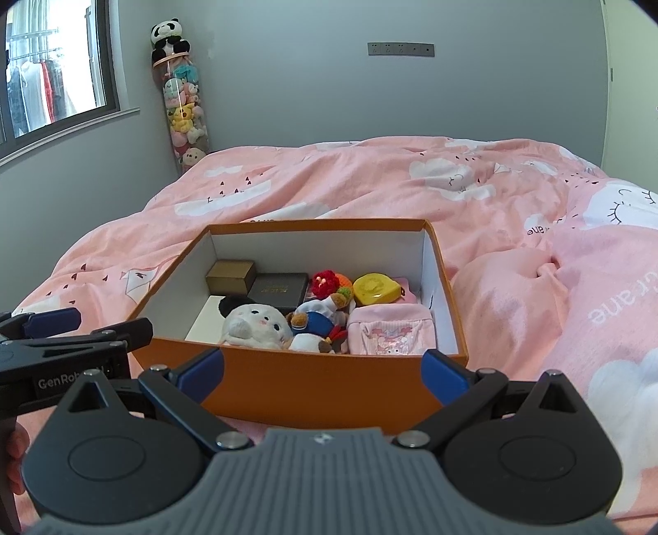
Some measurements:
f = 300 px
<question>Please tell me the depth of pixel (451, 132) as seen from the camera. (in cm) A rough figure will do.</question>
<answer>177 centimetres</answer>
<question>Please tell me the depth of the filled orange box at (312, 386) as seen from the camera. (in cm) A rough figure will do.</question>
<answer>23 centimetres</answer>
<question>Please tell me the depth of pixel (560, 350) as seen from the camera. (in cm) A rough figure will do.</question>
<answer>19 centimetres</answer>
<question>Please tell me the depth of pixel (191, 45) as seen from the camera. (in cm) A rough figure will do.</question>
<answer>159 centimetres</answer>
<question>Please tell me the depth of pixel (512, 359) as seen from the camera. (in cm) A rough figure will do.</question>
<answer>22 centimetres</answer>
